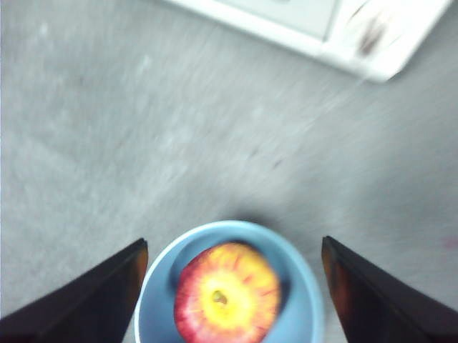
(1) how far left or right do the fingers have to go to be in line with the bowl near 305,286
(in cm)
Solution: right: 4.7 cm
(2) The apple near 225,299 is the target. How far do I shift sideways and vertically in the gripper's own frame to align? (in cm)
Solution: left: 0.6 cm / down: 7.9 cm
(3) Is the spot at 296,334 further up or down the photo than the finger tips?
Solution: down
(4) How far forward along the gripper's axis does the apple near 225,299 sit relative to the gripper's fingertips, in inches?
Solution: 2.3 in
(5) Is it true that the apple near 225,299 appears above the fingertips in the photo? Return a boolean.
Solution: false
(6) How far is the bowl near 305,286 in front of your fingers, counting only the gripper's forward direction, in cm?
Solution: 7.2 cm
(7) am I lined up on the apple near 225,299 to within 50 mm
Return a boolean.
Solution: false
